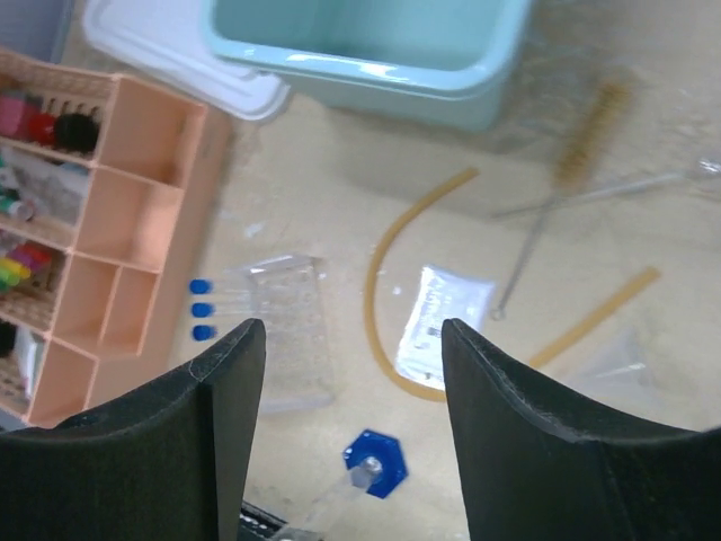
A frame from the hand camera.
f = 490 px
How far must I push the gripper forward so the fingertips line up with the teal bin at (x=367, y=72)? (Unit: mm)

189 mm

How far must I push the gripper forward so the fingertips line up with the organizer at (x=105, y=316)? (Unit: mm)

171 mm

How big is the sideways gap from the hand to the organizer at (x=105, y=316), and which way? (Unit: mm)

Left: 231 mm

